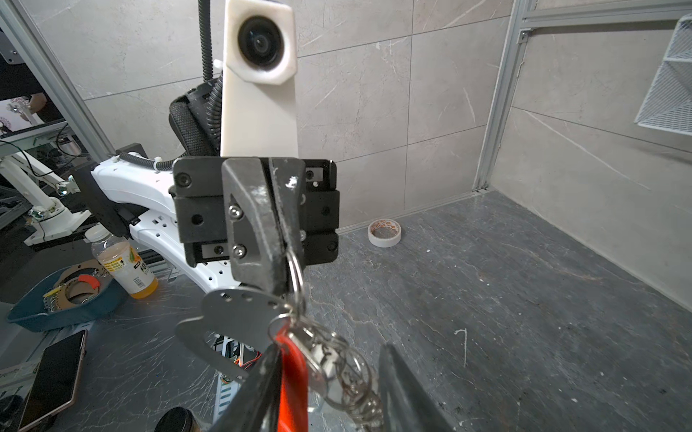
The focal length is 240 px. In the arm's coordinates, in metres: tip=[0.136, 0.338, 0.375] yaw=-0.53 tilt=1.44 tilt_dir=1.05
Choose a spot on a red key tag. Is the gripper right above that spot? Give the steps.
Red key tag: at (294, 377)
Going straight down, the gripper lands at: (327, 354)
Gap right in the picture: about -0.012 m
Gap up in the picture: about -0.008 m
Picture right, in the arm's axes = (cos(yaw), sin(yaw)) = (cos(-0.53), sin(-0.53)) = (0.863, -0.506)
Picture up, in the arm's axes = (-sin(yaw), cos(yaw)) = (0.506, 0.863)
Move = gap right * picture right + gap up * picture up = -0.012 * (0.863, -0.506) + (-0.008) * (0.506, 0.863) = (-0.014, -0.001) m
Target = tip + move = (0.136, 0.338) + (-0.014, -0.001) = (0.122, 0.337) m
Length of the move = sqrt((-0.014)^2 + (-0.001)^2) = 0.014 m
Lined up (within 0.02 m)? 0.014 < 0.02, so yes
